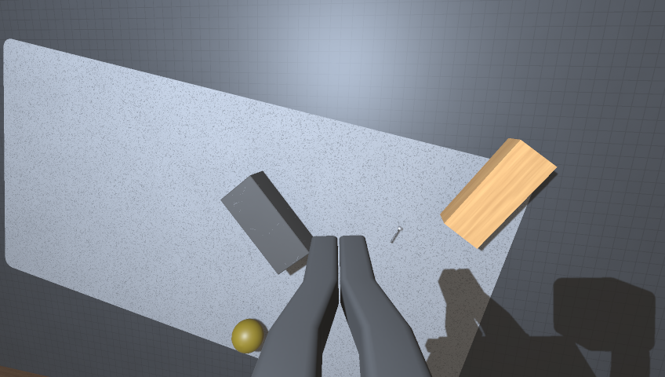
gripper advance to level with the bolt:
18.4 cm.
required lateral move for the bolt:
Right.
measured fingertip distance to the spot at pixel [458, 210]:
24.2 cm.
